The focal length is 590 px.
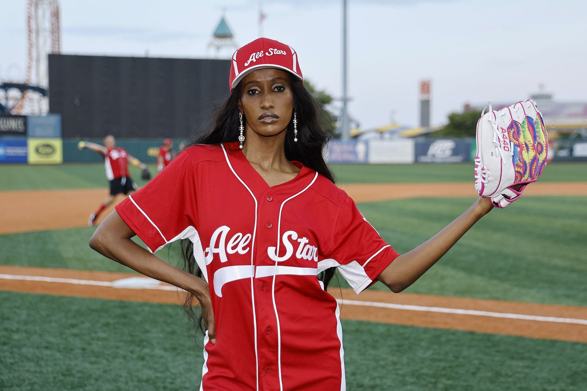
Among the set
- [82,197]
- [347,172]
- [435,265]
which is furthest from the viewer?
[347,172]

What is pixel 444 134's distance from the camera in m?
61.8

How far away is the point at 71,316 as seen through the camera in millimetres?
5400

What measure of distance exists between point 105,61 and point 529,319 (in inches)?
1436

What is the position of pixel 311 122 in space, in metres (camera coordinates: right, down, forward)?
(0.07, -0.29, 2.32)

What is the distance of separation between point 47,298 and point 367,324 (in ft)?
10.6

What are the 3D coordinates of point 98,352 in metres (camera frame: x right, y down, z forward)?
(-1.49, 1.20, 4.52)

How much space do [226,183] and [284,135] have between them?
0.36 metres

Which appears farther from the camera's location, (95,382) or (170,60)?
(170,60)

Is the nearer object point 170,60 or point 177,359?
point 177,359

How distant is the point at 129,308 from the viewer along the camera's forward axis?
5.74 m

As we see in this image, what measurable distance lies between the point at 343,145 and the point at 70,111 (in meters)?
17.4

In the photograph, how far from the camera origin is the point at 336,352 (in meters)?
2.04

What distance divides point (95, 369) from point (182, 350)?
2.28 feet

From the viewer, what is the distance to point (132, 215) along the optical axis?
195cm

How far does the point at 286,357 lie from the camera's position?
1943 mm

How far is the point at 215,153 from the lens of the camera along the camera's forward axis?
2.09 m

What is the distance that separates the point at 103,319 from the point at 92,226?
21.1 ft

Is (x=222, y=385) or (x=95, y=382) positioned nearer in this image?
(x=222, y=385)

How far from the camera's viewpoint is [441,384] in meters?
3.98

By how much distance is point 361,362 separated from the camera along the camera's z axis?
4.39m

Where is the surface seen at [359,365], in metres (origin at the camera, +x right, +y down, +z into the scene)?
(0.48, 1.25, 4.34)

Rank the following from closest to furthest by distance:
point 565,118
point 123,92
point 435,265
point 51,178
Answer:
point 435,265 → point 51,178 → point 123,92 → point 565,118
